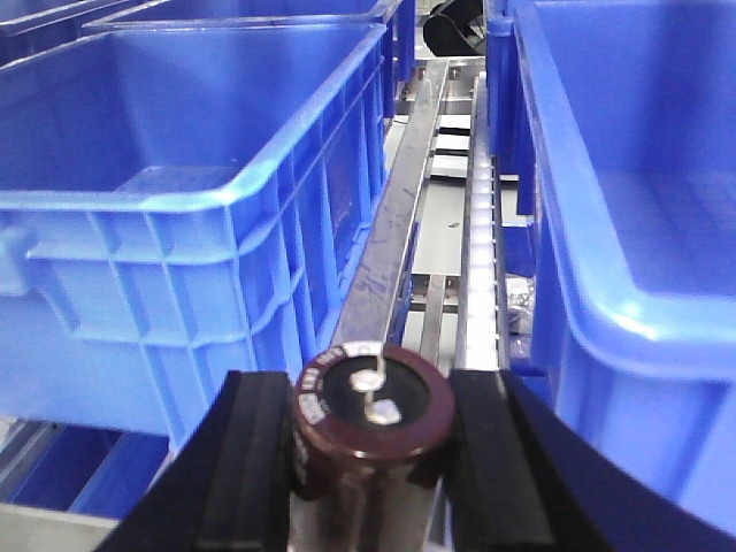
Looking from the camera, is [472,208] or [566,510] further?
[472,208]

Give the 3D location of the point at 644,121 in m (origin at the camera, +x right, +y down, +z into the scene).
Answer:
(0.261, -0.130, 0.553)

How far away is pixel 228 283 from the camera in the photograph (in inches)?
10.23

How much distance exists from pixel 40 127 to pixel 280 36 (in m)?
0.24

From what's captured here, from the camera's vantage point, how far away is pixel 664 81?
1.742ft

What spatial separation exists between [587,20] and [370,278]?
0.30m

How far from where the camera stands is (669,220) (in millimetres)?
503

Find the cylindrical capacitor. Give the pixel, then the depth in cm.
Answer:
[375,420], 9.2 cm

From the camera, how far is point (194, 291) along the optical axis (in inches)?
10.36

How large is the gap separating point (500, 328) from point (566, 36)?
0.915ft

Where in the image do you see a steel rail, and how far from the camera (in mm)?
(396,229), 510 mm

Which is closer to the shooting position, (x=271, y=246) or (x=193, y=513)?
(x=193, y=513)

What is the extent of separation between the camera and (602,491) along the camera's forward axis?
74 mm

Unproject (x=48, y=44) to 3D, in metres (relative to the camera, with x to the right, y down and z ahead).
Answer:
(-0.375, -0.252, 0.686)

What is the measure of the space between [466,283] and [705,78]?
0.934ft

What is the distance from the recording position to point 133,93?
63.4cm

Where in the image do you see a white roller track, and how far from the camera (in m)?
[477, 253], 0.528 m

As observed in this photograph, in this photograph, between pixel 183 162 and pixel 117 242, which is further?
pixel 183 162

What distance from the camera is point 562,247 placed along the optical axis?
0.627 ft

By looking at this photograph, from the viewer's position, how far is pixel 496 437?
9.1 cm
